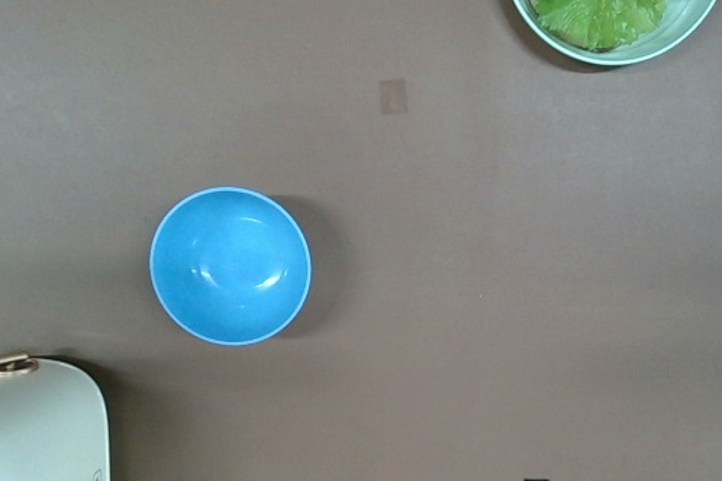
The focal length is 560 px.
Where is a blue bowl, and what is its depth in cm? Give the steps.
Location: (231, 265)
Edge pixels: (150, 265), (310, 265)
Size in the image = 310 - 150 = 160 px
True size: about 13.6 cm
Distance from the camera = focal length * true size / size in the image = 560 * 13.6 / 160 = 47.6 cm
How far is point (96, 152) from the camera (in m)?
0.505
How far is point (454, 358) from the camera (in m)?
0.548
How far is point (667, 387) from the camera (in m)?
0.560
